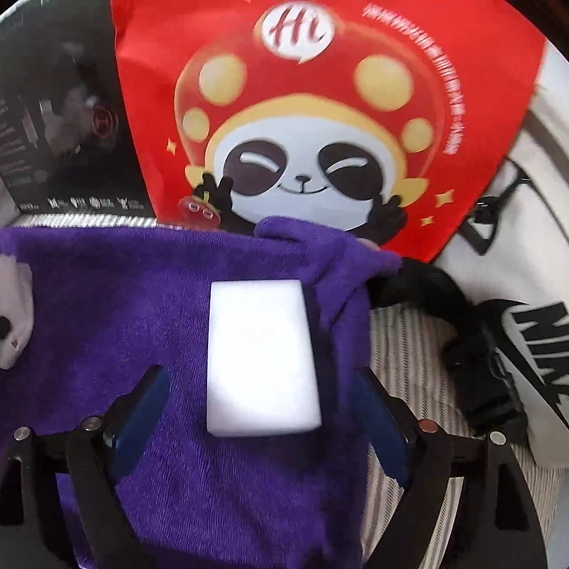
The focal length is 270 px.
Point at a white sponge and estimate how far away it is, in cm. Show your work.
Location: (261, 359)
Edges: (207, 359), (313, 357)
Size in the image = √((313 − 207)² + (359 − 357)²) = 106 px
Physical size ≈ 5.0 cm
Distance = focal length × physical size / size in the image = 270 × 5.0 / 106 = 12.7 cm
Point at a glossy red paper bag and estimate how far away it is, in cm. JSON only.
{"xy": [321, 109], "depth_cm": 10.6}
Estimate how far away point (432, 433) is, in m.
0.06
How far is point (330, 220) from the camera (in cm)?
16.1
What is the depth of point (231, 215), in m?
0.17
